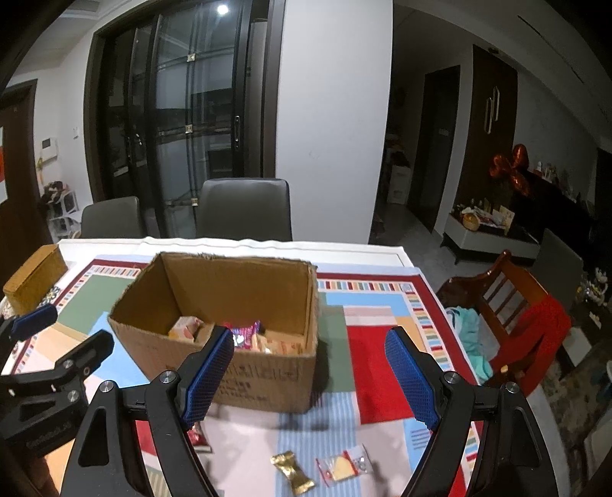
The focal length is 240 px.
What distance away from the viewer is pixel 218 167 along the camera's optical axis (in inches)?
52.28

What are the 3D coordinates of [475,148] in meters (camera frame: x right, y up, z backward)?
(1.621, 1.123, -1.675)

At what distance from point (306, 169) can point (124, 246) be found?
3.203 feet

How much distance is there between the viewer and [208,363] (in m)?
0.08

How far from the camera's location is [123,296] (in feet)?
0.70

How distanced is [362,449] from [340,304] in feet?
0.92

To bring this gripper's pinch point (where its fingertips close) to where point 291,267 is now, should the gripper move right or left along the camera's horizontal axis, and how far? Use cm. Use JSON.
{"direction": "left", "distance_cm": 2.4}

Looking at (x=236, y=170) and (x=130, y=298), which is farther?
(x=236, y=170)

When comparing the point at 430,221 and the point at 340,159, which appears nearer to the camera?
the point at 340,159

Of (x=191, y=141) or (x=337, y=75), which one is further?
(x=191, y=141)

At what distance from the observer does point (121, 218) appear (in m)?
0.69

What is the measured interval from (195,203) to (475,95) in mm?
2643

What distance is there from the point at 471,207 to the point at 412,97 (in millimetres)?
2037

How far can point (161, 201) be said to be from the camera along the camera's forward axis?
143.3cm

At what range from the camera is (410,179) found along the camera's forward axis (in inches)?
121.19

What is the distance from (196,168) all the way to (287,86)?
0.77 metres

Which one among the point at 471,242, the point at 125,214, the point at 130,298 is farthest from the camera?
the point at 471,242

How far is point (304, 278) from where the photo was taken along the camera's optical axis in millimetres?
311

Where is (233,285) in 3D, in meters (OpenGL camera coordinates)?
(-0.108, -0.032, -0.323)

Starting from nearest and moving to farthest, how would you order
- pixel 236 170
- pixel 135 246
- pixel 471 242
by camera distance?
pixel 135 246 → pixel 236 170 → pixel 471 242

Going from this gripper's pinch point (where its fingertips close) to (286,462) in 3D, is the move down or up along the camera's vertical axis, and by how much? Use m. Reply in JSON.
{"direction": "down", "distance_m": 0.197}

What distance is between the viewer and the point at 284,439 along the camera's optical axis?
234 mm

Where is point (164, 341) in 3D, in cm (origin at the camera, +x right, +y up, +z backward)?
(-13.5, -7.3, -18.1)

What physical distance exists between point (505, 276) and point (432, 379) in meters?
0.75

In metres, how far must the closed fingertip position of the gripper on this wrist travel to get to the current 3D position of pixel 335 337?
0.27

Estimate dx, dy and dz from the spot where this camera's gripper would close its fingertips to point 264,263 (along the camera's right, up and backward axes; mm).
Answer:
(-59, 36, -173)

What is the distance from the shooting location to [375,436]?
0.779ft
